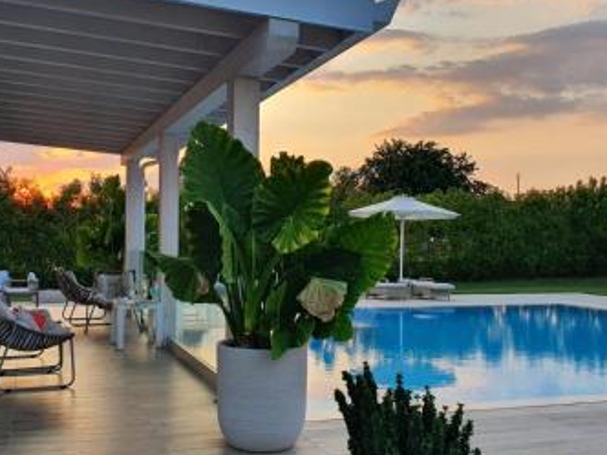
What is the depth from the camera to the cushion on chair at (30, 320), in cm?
744.7
